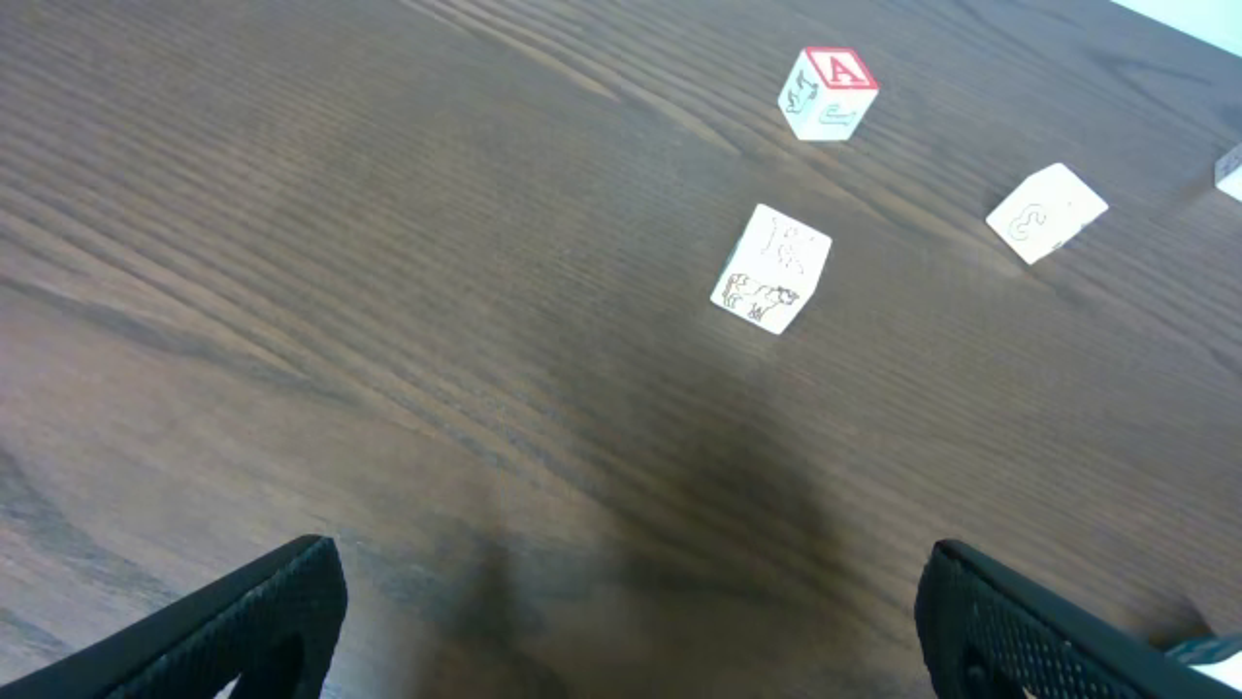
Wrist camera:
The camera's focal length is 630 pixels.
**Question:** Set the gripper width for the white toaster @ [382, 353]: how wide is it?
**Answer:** Not in view

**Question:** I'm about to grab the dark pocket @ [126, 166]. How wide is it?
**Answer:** Not in the image

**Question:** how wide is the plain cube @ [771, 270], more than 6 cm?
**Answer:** No

